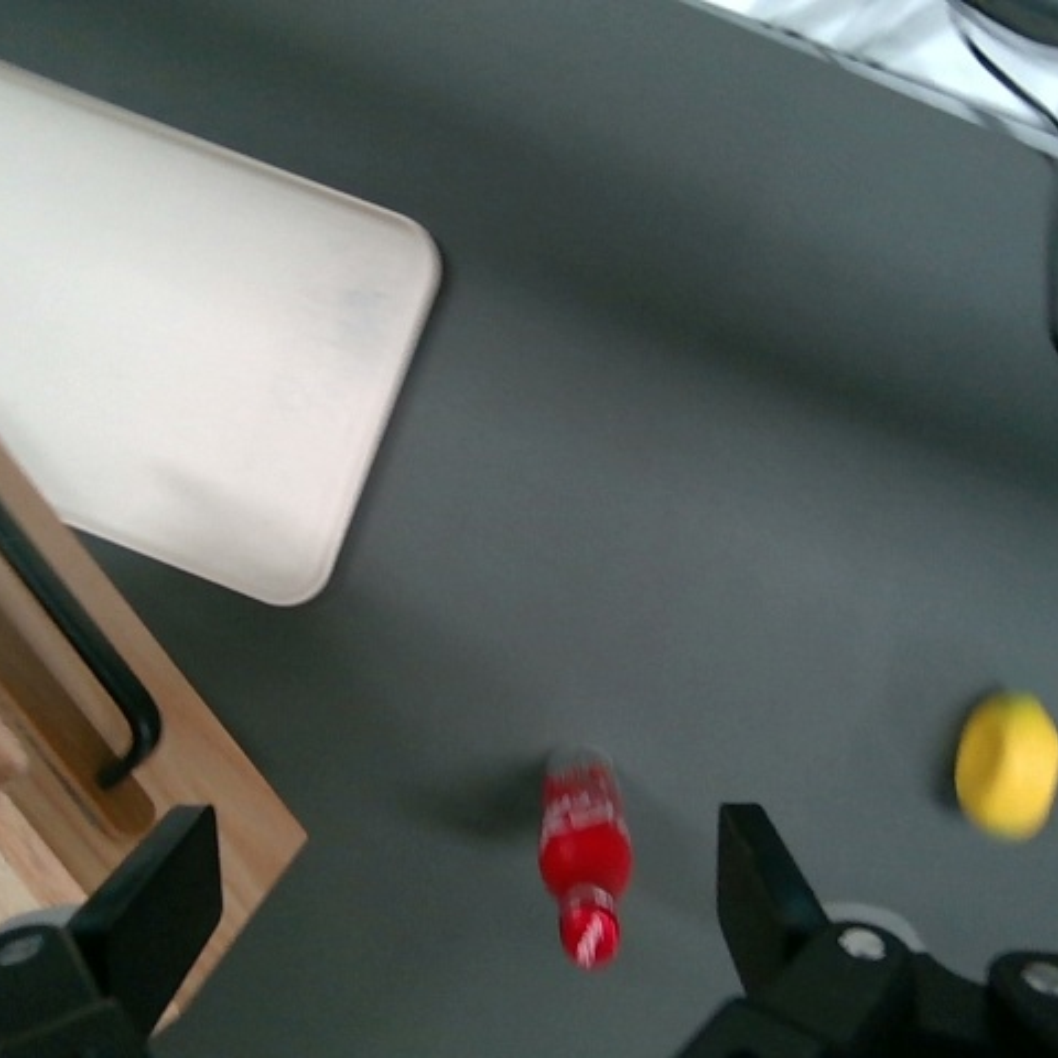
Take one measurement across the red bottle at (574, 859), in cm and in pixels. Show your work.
Physical size ≈ 4.9 cm
Opposite edges: (541, 859), (631, 859)
Size in the image = 631 - 541 = 90 px
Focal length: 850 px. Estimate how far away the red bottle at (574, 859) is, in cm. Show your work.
Depth = focal length * physical size / size in the image = 850 * 4.9 / 90 = 46.3 cm
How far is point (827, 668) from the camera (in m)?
0.57
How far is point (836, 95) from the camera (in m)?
0.53
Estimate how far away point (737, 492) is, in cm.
55.8
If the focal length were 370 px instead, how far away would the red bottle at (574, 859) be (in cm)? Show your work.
Depth = focal length * physical size / size in the image = 370 * 4.9 / 90 = 20.1 cm
